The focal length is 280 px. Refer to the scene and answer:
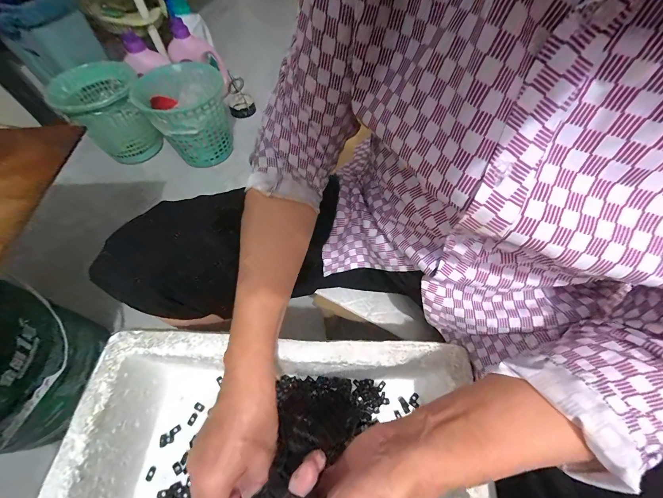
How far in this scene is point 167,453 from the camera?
14.62 inches

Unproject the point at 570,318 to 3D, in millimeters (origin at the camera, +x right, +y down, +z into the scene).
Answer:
(234, 68, 275)

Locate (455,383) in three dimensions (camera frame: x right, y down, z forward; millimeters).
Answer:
(138, 149, 312)

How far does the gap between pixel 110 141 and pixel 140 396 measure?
2.778ft

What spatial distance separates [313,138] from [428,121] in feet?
0.37

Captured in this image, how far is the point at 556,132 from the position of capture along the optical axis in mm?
157

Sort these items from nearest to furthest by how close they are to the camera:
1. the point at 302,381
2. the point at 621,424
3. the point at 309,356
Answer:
1. the point at 621,424
2. the point at 309,356
3. the point at 302,381

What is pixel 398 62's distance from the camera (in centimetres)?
20.4

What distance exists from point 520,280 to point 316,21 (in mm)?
276

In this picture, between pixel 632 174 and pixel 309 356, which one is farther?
pixel 309 356

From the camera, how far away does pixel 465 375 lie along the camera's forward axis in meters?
0.31

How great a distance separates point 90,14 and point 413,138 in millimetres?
1403

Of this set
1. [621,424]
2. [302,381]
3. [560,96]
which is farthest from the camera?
[302,381]

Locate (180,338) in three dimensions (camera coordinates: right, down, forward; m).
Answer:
(-0.180, 0.107, 0.335)

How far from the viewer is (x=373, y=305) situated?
47.5cm

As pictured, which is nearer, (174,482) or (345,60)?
(345,60)

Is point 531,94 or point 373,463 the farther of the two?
point 373,463

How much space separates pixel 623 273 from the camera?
0.17 metres

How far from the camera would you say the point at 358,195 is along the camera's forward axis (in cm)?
36.9

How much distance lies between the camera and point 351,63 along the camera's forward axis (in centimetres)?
21.7

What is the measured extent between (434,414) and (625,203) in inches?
7.26

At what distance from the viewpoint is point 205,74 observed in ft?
2.82

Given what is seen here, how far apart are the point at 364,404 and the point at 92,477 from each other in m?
0.32
